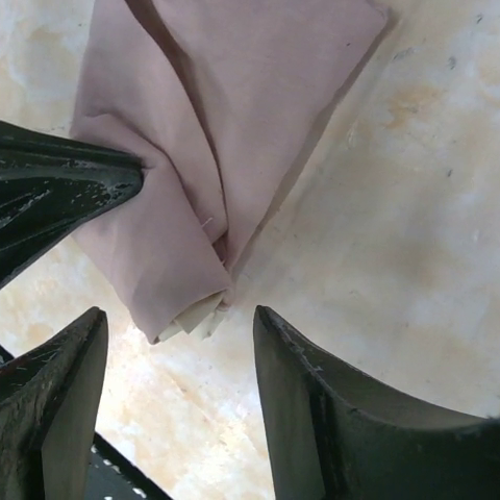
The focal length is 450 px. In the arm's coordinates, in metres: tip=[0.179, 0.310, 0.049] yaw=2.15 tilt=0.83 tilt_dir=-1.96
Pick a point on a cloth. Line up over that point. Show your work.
Cloth: at (213, 78)
Spot straight below the gripper: (186, 312)
Offset right in the image ≈ 0.001 m
Offset up in the image ≈ 0.076 m
Image right, in the arm's axes = (cos(yaw), sin(yaw)) = (cos(2.15), sin(2.15)) = (-0.547, 0.837)
Image up, in the arm's axes = (-sin(yaw), cos(yaw)) = (-0.837, -0.547)
Move = offset right × image right + offset up × image up = 0.001 × (-0.547, 0.837) + 0.076 × (-0.837, -0.547) = (-0.064, -0.041) m
Goal = tip + move = (0.179, 0.310) + (-0.064, -0.041) = (0.115, 0.269) m
Distance to move = √((-0.064)² + (-0.041)²) = 0.076 m
Lined up already (within 0.02 m)? 0.076 ≥ 0.02, so no
